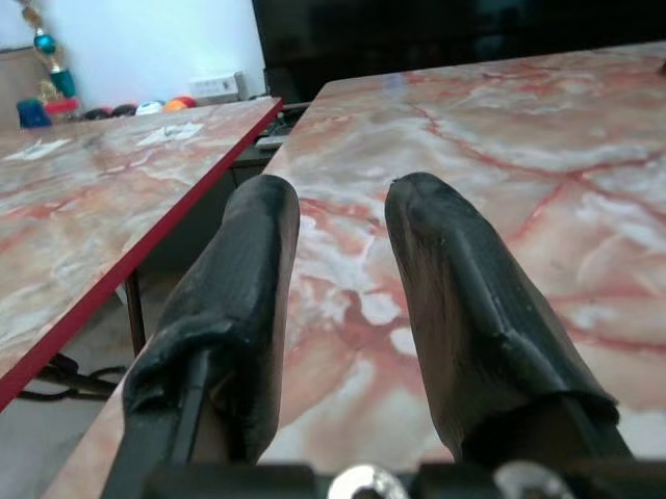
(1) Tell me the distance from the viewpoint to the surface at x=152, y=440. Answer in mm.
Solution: 60 millimeters
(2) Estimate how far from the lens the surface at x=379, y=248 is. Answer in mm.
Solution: 312 millimeters
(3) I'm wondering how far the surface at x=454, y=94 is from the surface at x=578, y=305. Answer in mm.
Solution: 490 millimeters
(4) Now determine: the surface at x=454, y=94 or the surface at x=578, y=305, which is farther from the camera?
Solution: The surface at x=454, y=94
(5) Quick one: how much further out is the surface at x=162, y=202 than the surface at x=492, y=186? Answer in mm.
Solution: 116 millimeters
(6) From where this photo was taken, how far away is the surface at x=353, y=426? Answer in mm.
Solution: 194 millimeters
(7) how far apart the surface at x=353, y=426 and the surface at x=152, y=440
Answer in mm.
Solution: 149 millimeters
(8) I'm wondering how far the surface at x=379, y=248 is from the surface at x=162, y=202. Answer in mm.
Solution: 293 millimeters
